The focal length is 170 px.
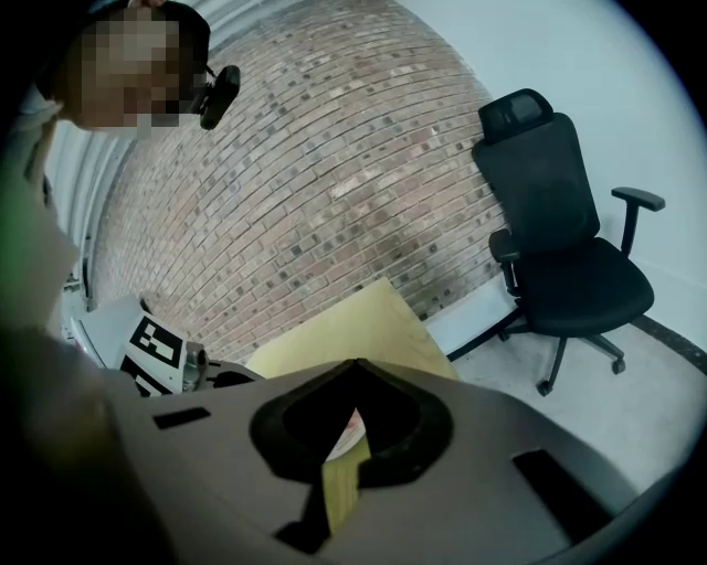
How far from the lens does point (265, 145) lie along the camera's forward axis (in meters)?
0.57

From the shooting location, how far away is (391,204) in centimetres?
66.4

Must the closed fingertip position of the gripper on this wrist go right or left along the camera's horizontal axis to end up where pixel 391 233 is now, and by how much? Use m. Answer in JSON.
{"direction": "right", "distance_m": 0.164}

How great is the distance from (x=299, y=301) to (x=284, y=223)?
0.37 metres

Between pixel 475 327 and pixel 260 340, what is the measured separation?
1.22 m

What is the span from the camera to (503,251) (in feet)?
1.33

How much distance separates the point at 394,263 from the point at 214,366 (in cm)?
69.9

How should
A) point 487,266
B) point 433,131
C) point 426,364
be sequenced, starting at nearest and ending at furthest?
1. point 426,364
2. point 433,131
3. point 487,266

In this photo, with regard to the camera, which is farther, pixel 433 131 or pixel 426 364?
pixel 433 131

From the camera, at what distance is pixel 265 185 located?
625 mm

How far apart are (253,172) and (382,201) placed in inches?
23.19

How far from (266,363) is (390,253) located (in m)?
0.63

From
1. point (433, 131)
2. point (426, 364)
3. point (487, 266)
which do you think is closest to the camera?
point (426, 364)

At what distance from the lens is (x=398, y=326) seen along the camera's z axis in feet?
0.95

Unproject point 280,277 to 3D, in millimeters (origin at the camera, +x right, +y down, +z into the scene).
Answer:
(-353, 8, 742)

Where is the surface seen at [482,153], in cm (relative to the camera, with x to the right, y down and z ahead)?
(57.3, -55.1, 53.9)

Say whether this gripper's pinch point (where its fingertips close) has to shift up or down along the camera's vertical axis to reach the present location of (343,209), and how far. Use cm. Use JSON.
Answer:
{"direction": "up", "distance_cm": 33.2}

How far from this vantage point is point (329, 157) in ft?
1.98

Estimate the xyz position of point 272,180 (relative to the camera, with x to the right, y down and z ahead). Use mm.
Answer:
(-358, -413, 619)

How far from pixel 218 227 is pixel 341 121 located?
0.75 metres

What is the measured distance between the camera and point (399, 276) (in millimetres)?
753

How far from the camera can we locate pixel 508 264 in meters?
0.49

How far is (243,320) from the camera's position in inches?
31.65

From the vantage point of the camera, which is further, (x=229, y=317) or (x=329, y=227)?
(x=229, y=317)

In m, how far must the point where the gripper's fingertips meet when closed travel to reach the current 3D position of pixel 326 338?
0.32

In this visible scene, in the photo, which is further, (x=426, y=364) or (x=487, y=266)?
(x=487, y=266)

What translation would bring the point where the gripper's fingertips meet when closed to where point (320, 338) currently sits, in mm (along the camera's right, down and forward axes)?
(-83, 111, 308)
